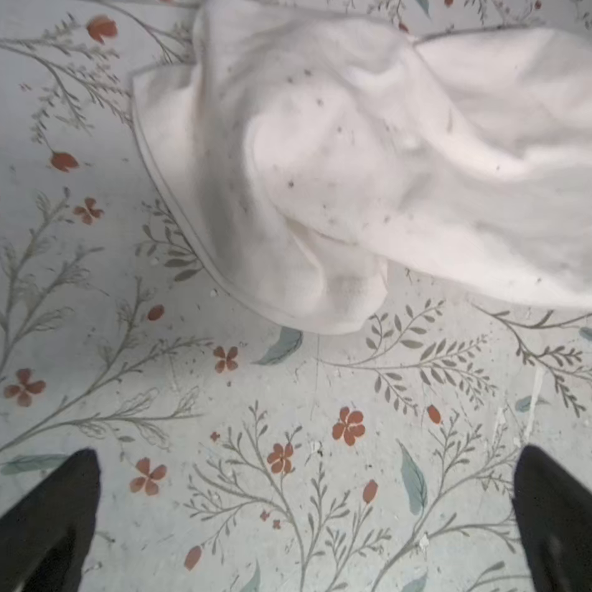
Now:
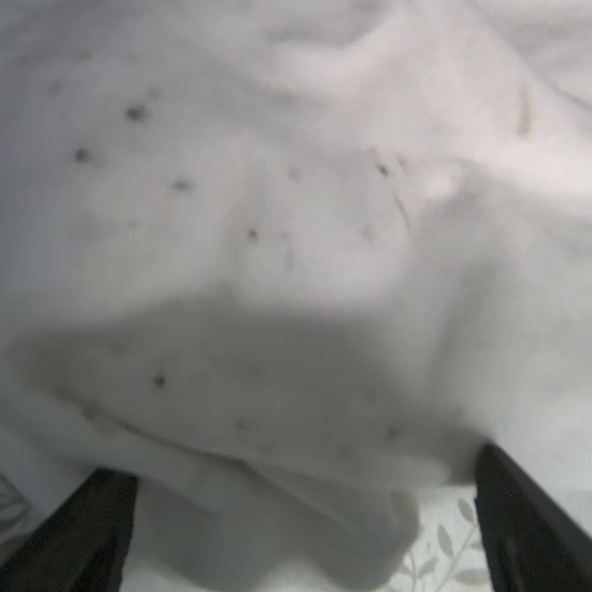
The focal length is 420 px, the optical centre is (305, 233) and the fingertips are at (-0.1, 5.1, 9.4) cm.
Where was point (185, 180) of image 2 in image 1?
[321, 100]
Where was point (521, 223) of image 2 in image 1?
[443, 162]
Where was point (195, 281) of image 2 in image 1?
[314, 144]
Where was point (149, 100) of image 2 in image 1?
[311, 69]
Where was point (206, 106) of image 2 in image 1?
[328, 78]
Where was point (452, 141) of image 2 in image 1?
[417, 127]
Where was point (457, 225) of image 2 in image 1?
[416, 158]
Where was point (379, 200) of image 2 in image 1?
[385, 134]
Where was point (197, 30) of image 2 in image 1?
[322, 52]
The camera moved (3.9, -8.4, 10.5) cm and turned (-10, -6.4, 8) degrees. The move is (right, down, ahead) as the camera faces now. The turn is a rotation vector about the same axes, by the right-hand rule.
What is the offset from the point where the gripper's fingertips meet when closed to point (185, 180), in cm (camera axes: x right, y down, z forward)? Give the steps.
Same point in image 1: (321, 100)
Lens distortion: small, but non-square pixels can throw off triangulation
Depth ≈ 7.5 cm
Right of the camera = (x − centre x) × depth / focal length = (185 − 305) × 7.5 / 420 = -2.1 cm
Down from the camera = (y − centre y) × depth / focal length = (180 − 233) × 7.5 / 420 = -0.9 cm
From the fingertips = (right, down, depth) − fingertips = (-2.1, -0.9, 7.5) − (-0.1, 5.1, 9.4) = (-2.0, -6.0, -1.9) cm
Between the fingers? no
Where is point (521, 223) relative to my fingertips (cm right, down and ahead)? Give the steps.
Same point in image 1: (443, 162)
Lens distortion: small
Without the rotation = (443, 162) rotated by (10, 6.4, -8) degrees = (488, 54)
Disparity in y = 54 − 223 = -169 px
Pixels from centre = 54 − 233 = -179 px
Depth = (focal length × move down − pixels from centre × move ahead) / disparity = (420 × (-8.4) − (-179) × 10.5) / (-169) = (-3528 − (-1879.5)) / (-169) = -1648.5 / (-169) = 9.8 cm
Right of the camera = (x − centre x) × depth / focal length = (521 − 305) × 9.8 / 420 = 5.0 cm
Down from the camera = (y − centre y) × depth / focal length = (223 − 233) × 9.8 / 420 = -0.2 cm
From the fingertips = (right, down, depth) − fingertips = (5.0, -0.2, 9.8) − (-0.1, 5.1, 9.4) = (5.1, -5.3, 0.4) cm
Between the fingers? no
